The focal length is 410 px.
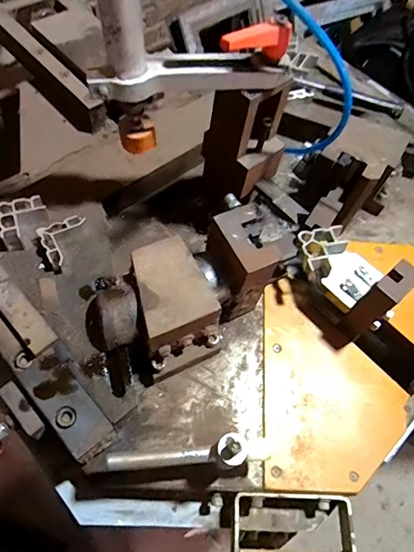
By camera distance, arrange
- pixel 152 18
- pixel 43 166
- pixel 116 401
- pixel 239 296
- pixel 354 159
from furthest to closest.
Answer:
pixel 152 18, pixel 43 166, pixel 354 159, pixel 239 296, pixel 116 401

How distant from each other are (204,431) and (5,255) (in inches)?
12.19

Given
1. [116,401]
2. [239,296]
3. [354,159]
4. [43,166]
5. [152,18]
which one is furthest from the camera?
[152,18]

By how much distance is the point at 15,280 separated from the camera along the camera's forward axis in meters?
0.468

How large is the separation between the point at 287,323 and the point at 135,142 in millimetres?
292

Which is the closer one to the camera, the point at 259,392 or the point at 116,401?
the point at 116,401

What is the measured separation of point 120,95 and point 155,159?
0.613ft

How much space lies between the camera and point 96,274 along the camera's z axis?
0.494 m

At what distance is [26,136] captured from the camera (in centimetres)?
64.1

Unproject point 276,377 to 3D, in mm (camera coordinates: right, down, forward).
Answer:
(85, 124, 503)

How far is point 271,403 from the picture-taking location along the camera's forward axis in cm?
48.7

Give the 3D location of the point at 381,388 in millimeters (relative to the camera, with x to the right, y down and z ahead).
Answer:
(214, 138, 508)

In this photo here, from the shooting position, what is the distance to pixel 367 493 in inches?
50.36

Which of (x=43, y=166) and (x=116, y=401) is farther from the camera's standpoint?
(x=43, y=166)

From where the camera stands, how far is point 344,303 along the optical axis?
19.75 inches

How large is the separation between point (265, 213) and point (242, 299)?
19.1 cm

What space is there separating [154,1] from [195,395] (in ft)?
4.359

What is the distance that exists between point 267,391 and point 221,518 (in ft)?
0.483

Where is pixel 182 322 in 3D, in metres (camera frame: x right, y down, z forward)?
(-0.026, 0.048, 0.429)

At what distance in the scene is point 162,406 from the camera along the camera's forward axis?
47.2 centimetres

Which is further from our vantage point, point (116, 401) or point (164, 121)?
point (164, 121)

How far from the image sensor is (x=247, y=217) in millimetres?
464

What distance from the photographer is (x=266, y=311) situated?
1.788 feet
